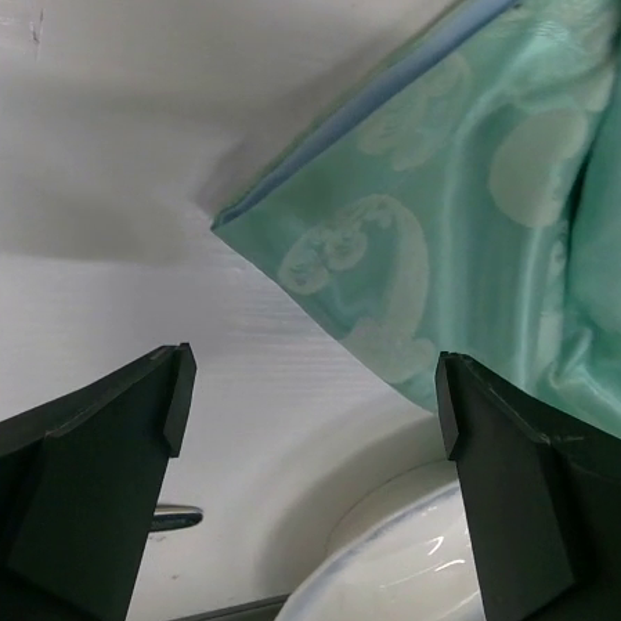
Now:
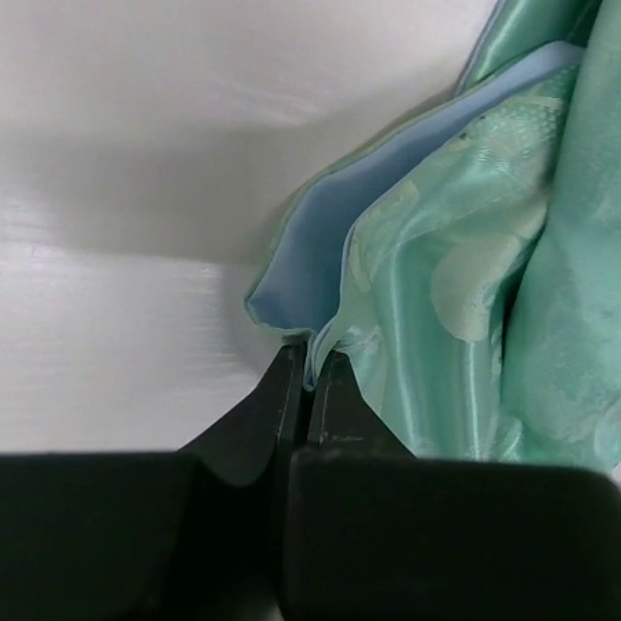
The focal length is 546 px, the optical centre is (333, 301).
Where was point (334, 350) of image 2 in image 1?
moved
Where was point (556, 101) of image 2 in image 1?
out of view
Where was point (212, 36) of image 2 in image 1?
out of view
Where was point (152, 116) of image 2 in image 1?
out of view
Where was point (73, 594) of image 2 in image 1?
on the gripper
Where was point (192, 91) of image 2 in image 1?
out of view
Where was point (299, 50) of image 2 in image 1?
out of view
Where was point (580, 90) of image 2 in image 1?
out of view
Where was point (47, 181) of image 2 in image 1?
out of view
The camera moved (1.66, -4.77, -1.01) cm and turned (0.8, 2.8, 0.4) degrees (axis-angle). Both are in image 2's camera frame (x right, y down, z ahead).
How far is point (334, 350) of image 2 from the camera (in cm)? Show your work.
Match in image 1: it moved, so can't triangulate
Depth by eye ≈ 14.8 cm
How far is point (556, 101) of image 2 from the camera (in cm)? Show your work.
Match in image 1: out of view, so can't triangulate
Depth by eye ≈ 15.6 cm
